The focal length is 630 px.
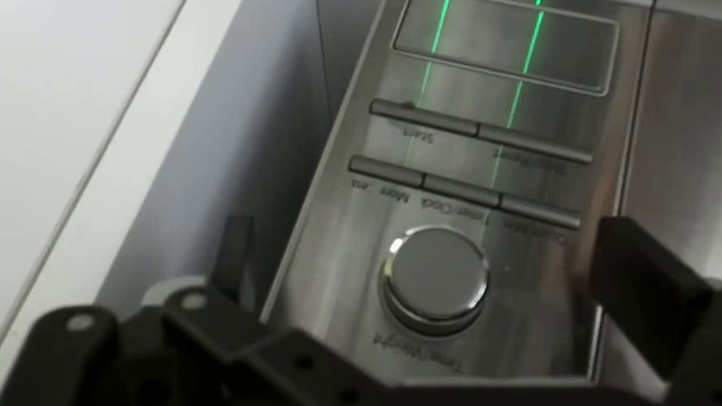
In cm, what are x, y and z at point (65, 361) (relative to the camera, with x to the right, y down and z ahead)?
(-4.6, 2.4, 9.5)

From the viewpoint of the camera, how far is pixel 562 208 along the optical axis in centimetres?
19.3

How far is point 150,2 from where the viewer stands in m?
0.214

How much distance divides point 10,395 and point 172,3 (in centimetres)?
16.0

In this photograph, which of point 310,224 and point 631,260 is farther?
point 310,224

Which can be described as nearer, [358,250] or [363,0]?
[358,250]

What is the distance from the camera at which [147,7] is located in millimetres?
213

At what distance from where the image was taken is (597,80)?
210 mm

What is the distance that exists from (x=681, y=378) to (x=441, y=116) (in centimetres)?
12.5

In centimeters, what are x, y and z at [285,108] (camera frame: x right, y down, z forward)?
(-3.6, -4.5, 29.5)

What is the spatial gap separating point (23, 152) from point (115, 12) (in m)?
0.059

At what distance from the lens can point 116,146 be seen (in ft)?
0.626

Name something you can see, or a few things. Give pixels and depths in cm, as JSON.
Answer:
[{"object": "round knob", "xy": [438, 273], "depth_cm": 17.1}, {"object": "control strip", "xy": [477, 161], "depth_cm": 19.9}, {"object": "long thin buttons", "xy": [460, 192], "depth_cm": 19.5}]

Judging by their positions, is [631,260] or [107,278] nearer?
[631,260]

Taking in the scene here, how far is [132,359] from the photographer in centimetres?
10.8

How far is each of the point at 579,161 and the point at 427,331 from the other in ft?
0.237

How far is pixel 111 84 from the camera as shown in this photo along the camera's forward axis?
20.0 centimetres

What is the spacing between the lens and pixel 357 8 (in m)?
0.295
